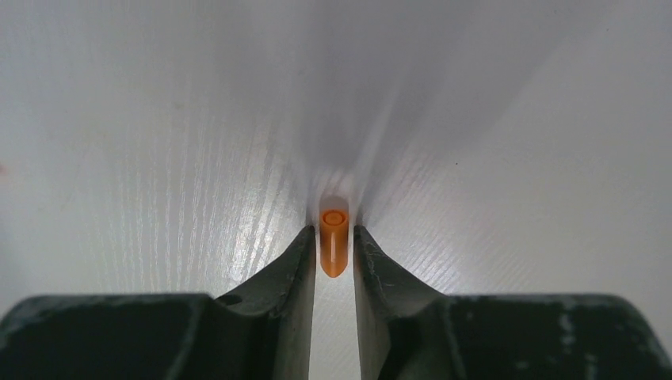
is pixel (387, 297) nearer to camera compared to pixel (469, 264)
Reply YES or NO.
YES

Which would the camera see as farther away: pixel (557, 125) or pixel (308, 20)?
pixel (557, 125)

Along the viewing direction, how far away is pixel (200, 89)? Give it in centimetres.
10.9

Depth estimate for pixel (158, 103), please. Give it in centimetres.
11.2

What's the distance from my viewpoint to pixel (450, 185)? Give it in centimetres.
13.4

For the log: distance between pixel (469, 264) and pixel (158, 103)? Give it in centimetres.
14.8

